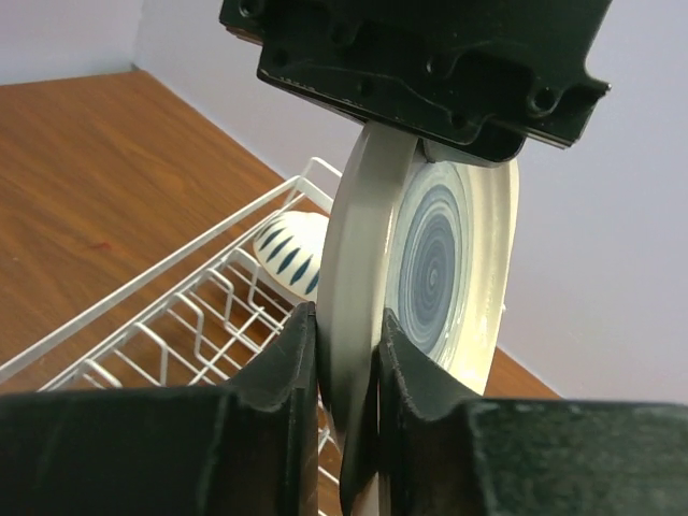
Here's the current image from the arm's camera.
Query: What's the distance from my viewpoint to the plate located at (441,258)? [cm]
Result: 20.7cm from the camera.
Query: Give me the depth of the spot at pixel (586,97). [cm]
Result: About 7.6cm from the camera.
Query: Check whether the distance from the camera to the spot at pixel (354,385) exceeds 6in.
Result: no
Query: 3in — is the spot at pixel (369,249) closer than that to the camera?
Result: no
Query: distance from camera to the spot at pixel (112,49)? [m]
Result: Close to 0.602m.
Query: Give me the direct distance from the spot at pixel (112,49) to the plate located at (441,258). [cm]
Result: Straight line: 63.4cm.
